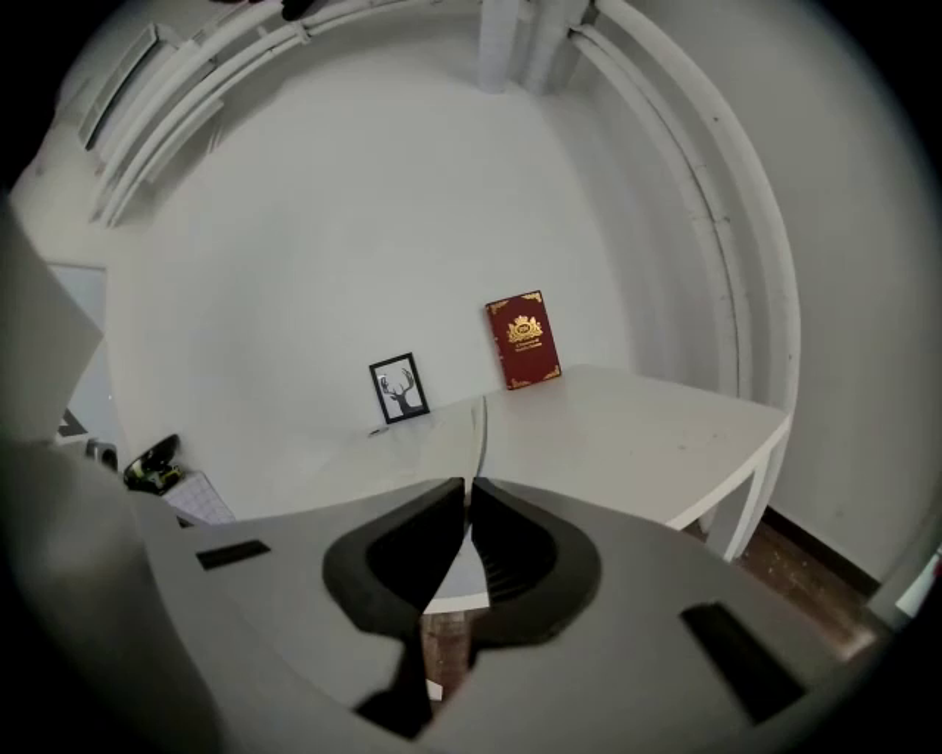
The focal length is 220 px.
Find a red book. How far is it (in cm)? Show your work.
Position in the image: (518, 320)
Edges: (498, 347), (551, 333)
Apparent span = √((551 − 498)² + (347 − 333)²) = 55 px
True span ≈ 16.7 cm
Depth = focal length × true span / apparent span = 220 × 16.7 / 55 = 66.8 cm
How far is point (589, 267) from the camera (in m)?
0.66
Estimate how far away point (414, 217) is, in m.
0.63
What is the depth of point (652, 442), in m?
0.23
